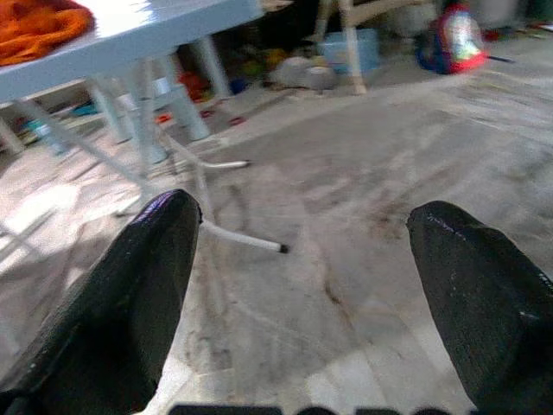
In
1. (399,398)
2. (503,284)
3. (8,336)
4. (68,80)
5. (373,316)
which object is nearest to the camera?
(503,284)

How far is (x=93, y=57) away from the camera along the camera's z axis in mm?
563

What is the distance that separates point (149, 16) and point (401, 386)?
2.884 ft

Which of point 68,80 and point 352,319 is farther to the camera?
point 352,319

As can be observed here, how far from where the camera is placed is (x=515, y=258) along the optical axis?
68 mm

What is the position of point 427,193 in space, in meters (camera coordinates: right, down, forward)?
(0.485, -0.036, 1.147)

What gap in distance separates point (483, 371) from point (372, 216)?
3.548ft

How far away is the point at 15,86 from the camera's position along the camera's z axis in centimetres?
55.5

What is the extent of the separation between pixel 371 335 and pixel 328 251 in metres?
0.285

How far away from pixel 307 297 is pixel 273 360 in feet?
0.613

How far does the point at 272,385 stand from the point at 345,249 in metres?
0.427

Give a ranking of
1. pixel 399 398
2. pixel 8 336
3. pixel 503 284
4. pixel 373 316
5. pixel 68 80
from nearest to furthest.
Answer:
pixel 503 284 < pixel 68 80 < pixel 399 398 < pixel 373 316 < pixel 8 336

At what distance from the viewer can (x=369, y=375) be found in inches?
30.74

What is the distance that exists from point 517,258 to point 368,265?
3.132ft

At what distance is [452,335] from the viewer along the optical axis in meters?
0.083

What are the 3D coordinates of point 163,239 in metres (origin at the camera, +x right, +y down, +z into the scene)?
(-0.025, 0.007, 0.074)

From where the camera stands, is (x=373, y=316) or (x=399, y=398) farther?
(x=373, y=316)

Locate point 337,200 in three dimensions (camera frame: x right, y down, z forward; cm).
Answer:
(20.1, -1.4, 121.7)

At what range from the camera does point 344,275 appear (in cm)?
98.1

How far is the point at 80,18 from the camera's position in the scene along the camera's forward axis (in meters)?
0.642

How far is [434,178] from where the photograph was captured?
3.900 ft

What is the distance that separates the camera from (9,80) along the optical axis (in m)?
0.550

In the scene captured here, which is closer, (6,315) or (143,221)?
(143,221)
